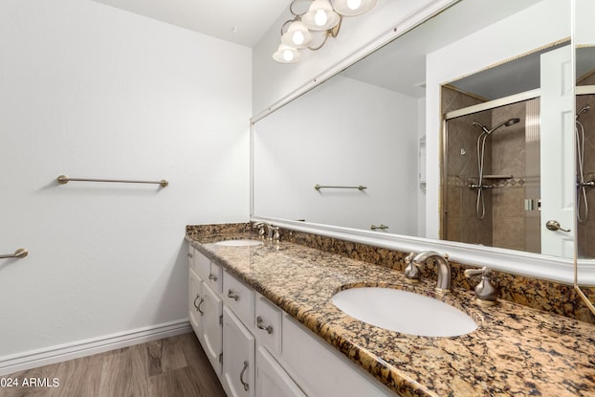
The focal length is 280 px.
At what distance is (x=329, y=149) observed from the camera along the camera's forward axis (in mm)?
1595

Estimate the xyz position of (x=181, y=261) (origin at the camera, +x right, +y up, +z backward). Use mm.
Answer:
(-890, -483, -2114)

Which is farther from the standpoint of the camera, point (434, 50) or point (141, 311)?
point (141, 311)

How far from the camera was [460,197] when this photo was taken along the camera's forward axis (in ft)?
2.93

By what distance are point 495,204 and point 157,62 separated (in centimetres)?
226

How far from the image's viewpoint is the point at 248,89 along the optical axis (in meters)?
2.37

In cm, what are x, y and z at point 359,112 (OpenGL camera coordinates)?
(31, 43, -136)

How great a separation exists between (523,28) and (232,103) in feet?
6.49

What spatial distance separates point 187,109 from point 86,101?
63 cm

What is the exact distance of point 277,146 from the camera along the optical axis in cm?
209

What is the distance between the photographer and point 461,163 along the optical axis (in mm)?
891

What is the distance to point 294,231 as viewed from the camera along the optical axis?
181 cm

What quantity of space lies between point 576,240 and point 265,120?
1937 millimetres

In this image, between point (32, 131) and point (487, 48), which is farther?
point (32, 131)

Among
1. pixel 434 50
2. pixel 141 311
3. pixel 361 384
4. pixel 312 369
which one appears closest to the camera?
pixel 361 384

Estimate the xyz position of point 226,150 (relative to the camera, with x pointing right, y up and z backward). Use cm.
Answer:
(-59, 40, -228)

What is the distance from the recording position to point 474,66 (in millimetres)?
845

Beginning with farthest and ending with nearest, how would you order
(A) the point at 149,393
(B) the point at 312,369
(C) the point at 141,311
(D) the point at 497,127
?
(C) the point at 141,311 > (A) the point at 149,393 > (D) the point at 497,127 > (B) the point at 312,369

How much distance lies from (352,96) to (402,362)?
3.98 ft

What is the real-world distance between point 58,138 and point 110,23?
0.85 metres

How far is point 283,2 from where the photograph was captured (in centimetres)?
180

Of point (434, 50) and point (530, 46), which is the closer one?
point (530, 46)

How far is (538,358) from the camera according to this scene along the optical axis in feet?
1.62
